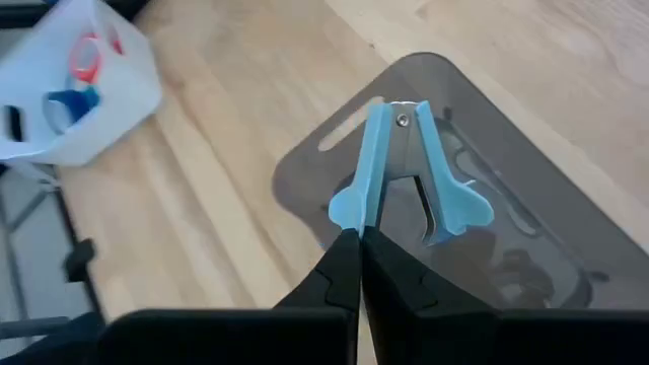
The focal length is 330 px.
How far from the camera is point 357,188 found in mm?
112

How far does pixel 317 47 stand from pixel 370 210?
10.45 inches

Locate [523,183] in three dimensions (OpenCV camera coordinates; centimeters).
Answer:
(14.4, -0.2, 23.7)

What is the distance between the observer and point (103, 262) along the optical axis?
0.398 meters

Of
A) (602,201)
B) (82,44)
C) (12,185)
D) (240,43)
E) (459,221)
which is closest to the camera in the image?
(459,221)

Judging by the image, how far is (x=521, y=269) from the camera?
22.8 centimetres

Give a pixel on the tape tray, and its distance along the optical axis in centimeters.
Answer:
(71, 81), 43.0 centimeters

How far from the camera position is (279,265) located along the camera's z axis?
0.997 feet

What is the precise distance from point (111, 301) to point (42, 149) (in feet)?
0.644

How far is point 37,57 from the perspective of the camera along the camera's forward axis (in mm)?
405

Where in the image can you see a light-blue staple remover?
(406, 172)

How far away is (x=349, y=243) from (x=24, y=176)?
589 mm

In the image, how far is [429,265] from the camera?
25.3cm

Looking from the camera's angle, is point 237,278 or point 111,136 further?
point 111,136

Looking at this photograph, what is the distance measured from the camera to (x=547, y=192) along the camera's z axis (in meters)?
0.231

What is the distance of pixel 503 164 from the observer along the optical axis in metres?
0.245

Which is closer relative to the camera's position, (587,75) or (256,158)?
(587,75)

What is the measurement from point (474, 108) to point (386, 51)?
100 mm

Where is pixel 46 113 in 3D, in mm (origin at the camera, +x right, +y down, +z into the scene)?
(-369, -95, 430)
